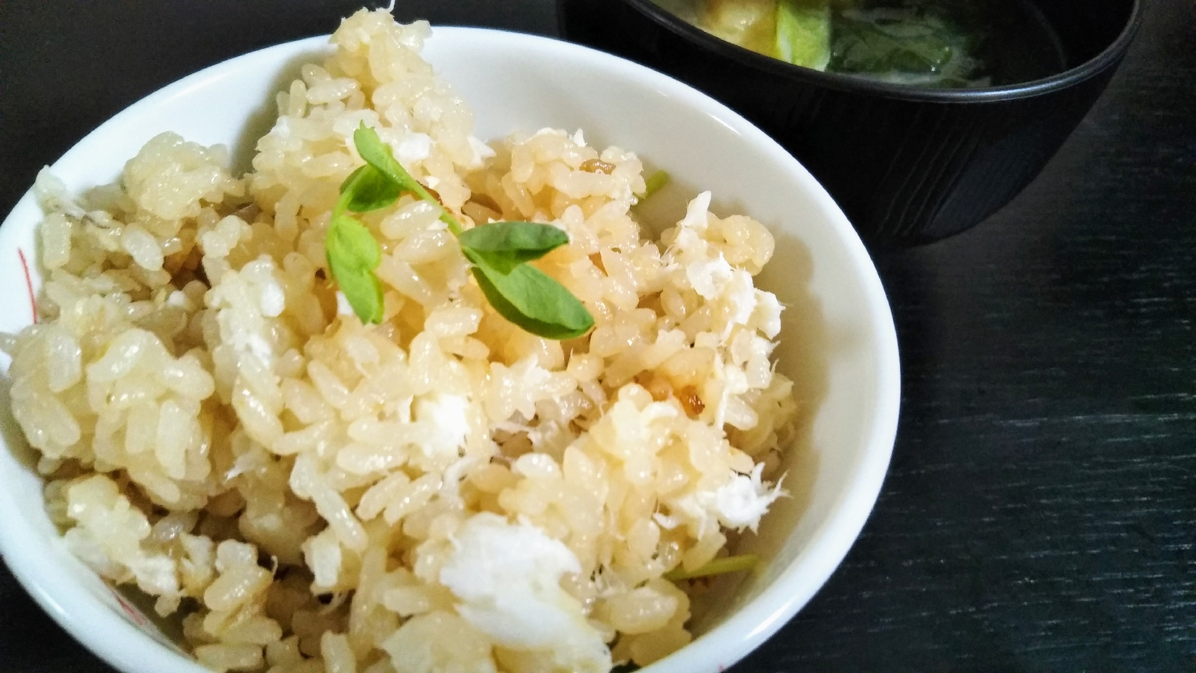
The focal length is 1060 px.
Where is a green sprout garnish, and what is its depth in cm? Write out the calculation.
Pixel: (475, 243)
Opposite edges: (336, 202), (592, 317)
Apparent size = √((592 - 336)² + (317 - 202)²) = 281 px
True size ≈ 3.6 cm
Distance = focal length · true size / apparent size = 1060 · 3.6 / 281 = 13.6 cm
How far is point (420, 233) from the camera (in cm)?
14.0
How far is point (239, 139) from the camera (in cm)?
16.9
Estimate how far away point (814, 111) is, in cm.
17.4
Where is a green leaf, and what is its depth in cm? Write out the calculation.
Pixel: (531, 299)
Opposite edges: (462, 250), (589, 331)
Apparent size = √((589 - 462)² + (331 - 250)²) = 151 px
True size ≈ 1.9 cm
Distance = focal length · true size / apparent size = 1060 · 1.9 / 151 = 13.3 cm
